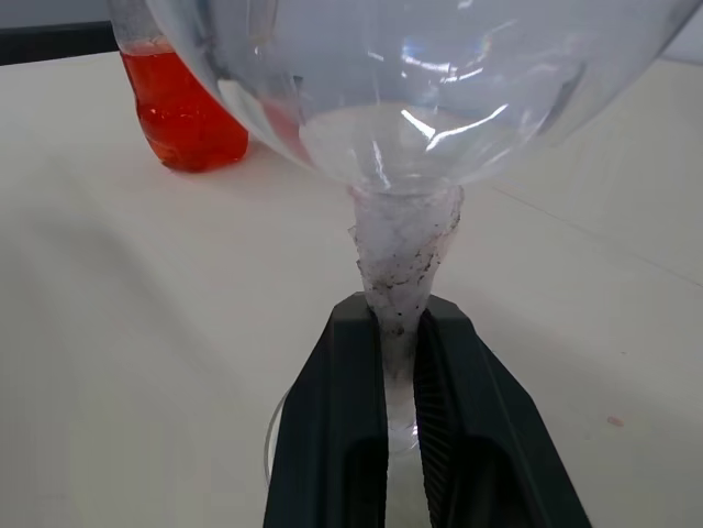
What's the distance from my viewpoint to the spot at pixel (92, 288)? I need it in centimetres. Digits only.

19.2

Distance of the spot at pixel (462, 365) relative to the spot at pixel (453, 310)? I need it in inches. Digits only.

0.6

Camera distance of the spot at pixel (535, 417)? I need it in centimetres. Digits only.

6.4

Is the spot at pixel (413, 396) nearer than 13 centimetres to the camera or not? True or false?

True

